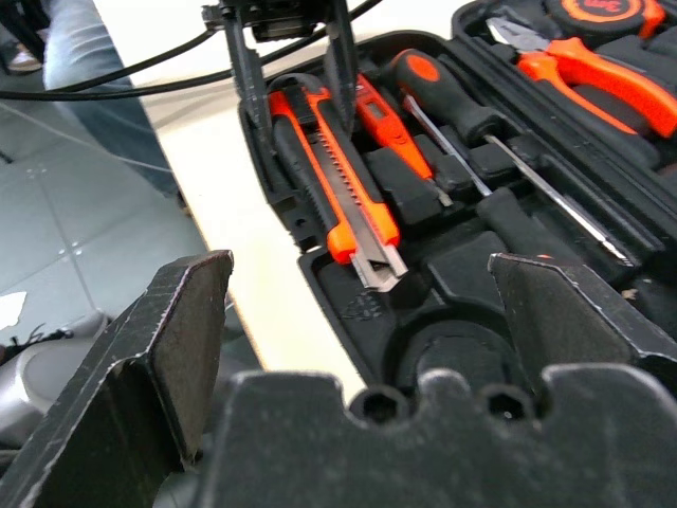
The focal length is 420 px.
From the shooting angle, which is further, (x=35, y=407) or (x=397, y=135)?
(x=35, y=407)

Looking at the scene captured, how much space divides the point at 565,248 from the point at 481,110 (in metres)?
0.089

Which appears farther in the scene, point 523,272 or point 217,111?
point 217,111

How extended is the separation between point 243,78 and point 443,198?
0.389 ft

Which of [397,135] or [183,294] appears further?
[397,135]

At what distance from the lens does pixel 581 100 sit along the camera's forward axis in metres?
0.223

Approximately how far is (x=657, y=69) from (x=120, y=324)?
0.290 m

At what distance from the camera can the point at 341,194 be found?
0.657 ft

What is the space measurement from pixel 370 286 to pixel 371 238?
0.89 inches

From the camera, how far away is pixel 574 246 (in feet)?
0.604

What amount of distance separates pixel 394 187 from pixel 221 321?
5.27 inches

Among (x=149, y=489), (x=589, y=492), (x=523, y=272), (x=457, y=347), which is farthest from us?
(x=457, y=347)

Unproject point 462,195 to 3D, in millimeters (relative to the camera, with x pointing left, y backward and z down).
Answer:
(-64, -207, -29)

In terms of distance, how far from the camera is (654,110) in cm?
21.8

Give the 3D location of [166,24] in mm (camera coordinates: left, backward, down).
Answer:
(147, -370, -203)

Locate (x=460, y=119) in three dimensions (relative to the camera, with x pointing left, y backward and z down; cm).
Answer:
(-6.9, -22.7, -7.3)

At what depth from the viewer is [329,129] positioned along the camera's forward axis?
22.3 cm

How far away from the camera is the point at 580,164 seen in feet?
0.652

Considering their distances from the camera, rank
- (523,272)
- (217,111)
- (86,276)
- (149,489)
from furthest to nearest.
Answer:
1. (86,276)
2. (217,111)
3. (523,272)
4. (149,489)

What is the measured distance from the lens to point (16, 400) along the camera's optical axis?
0.302 m

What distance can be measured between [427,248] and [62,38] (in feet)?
3.063

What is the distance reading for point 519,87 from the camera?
0.230 meters

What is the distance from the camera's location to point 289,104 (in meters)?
0.235
